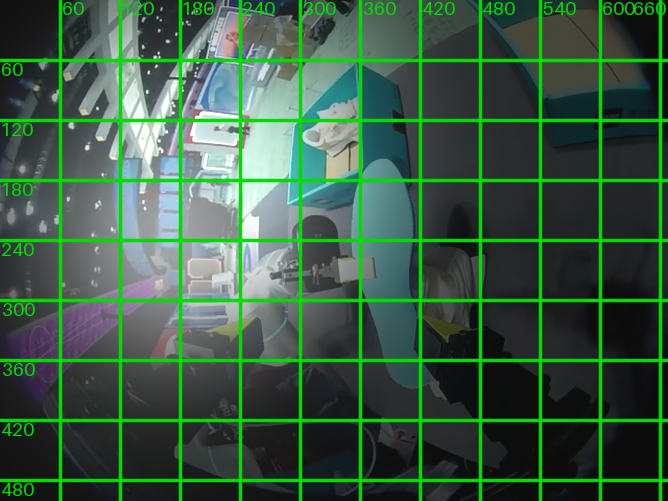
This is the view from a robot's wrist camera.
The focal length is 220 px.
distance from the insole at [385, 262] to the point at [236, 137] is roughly 8090 mm
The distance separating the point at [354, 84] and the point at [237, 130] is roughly 7633 mm.
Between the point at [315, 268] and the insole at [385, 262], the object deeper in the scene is the point at [315, 268].
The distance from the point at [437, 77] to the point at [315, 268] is 488 mm.
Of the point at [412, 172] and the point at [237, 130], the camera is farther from the point at [237, 130].
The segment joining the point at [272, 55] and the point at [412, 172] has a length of 4675 mm.
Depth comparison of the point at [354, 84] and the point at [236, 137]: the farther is the point at [236, 137].
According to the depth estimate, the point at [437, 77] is 369 mm from the camera.
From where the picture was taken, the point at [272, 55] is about 3131 mm away.
